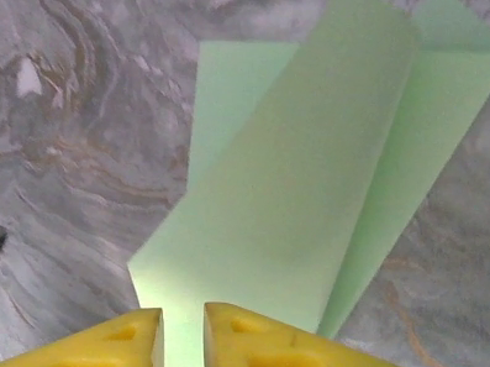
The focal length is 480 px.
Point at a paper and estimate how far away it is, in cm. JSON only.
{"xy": [278, 140], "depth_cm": 10.2}
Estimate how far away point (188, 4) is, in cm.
15.1
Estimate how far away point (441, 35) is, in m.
0.102
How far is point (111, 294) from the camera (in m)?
0.185
